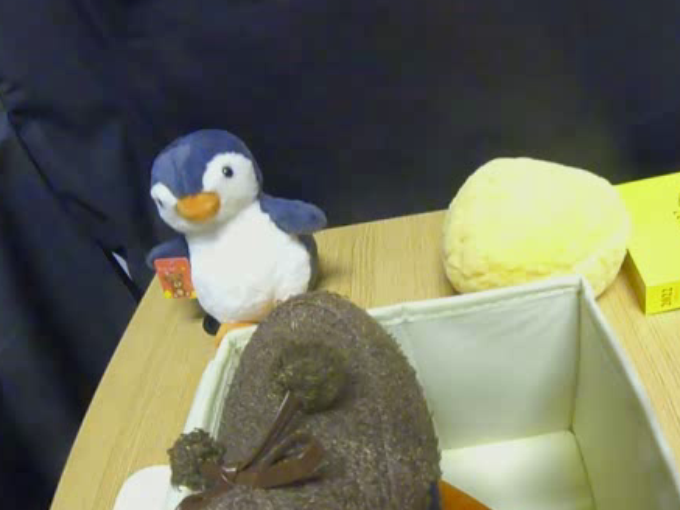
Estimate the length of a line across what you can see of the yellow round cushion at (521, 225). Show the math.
Actual span ~ 16.0 cm
Endpoints: (444, 224), (631, 227)
Span in the image = sqrt((631 - 444)**2 + (227 - 224)**2) = 187 px
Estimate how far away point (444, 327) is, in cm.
25.1
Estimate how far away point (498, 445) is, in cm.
33.0
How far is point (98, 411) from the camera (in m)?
0.44
